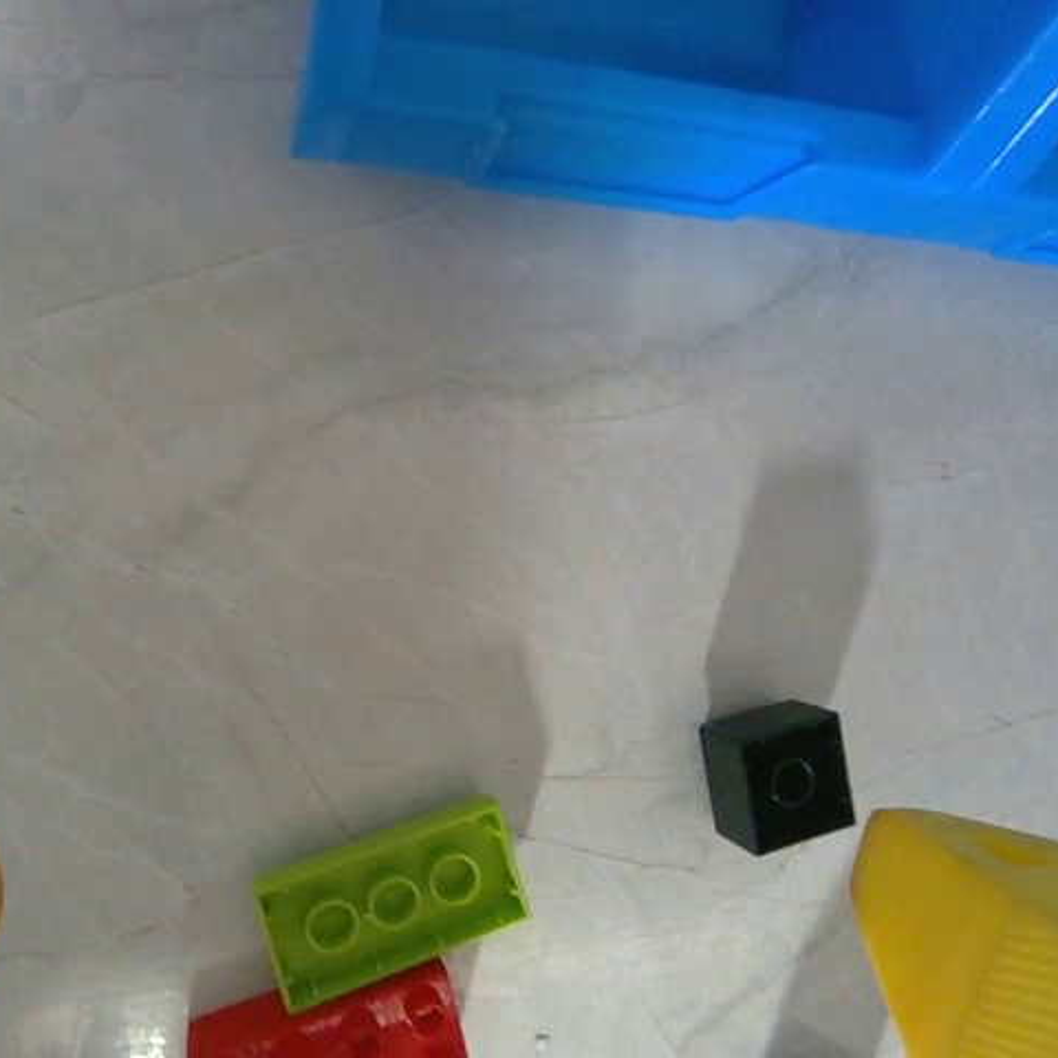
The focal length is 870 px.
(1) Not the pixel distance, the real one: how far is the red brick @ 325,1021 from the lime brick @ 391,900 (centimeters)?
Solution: 3.1 cm
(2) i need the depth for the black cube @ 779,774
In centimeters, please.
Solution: 22.5 cm
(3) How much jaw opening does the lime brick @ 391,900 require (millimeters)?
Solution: 33 mm
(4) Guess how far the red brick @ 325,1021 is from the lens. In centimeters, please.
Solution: 20.3 cm
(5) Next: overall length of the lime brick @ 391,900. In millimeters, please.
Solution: 64 mm
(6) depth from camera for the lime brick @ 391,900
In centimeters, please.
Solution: 21.3 cm
